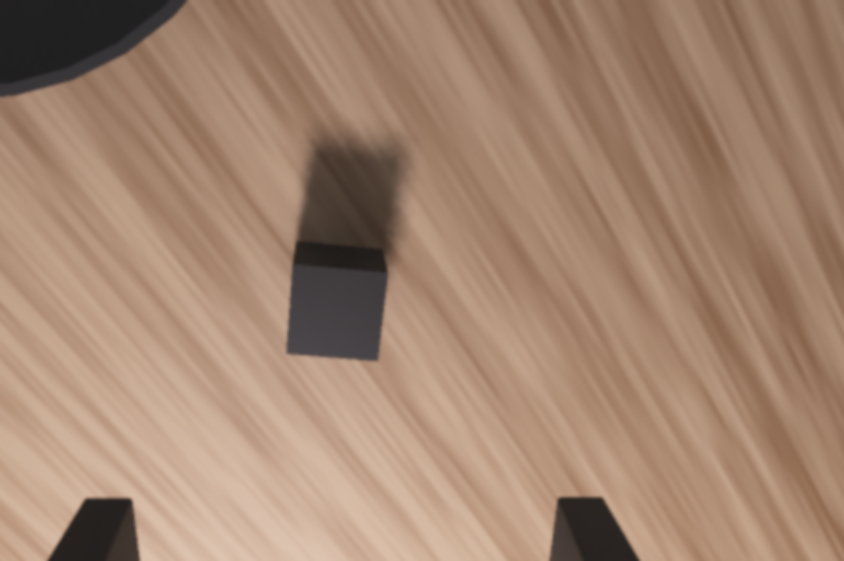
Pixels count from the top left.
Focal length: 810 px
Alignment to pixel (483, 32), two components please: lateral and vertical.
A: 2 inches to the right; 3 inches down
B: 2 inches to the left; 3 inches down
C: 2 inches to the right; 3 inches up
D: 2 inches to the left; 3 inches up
C
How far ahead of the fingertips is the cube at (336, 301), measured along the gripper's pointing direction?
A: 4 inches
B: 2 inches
A
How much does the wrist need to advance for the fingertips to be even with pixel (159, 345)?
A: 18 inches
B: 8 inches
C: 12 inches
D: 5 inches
D
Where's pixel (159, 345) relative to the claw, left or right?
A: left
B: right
A
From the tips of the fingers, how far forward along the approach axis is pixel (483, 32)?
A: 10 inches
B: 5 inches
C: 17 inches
B
